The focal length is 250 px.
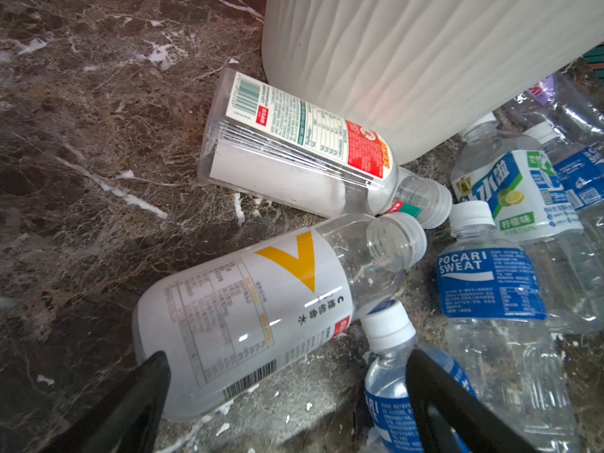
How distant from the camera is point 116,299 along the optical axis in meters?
0.16

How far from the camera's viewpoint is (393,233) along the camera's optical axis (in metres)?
0.19

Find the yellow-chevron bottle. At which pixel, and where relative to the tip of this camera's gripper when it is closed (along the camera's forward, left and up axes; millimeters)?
(244, 310), offset (22, 20, 12)

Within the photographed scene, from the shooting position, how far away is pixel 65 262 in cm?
15.4

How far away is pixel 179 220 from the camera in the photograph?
0.18m

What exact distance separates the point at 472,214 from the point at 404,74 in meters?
0.12

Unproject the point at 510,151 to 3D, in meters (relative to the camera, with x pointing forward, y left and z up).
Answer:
(0.233, -0.181, 0.062)

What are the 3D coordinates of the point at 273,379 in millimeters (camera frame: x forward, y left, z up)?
(178, 20, -98)

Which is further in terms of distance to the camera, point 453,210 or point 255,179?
point 453,210

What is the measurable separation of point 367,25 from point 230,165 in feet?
0.35

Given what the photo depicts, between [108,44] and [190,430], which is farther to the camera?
[108,44]

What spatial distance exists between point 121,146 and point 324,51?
162 mm

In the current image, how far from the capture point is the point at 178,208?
186mm

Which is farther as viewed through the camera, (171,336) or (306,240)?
(306,240)

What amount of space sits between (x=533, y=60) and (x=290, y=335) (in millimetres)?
187

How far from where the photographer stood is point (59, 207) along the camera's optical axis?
160mm

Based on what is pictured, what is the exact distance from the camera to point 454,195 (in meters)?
0.28

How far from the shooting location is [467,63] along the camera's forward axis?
0.468 ft
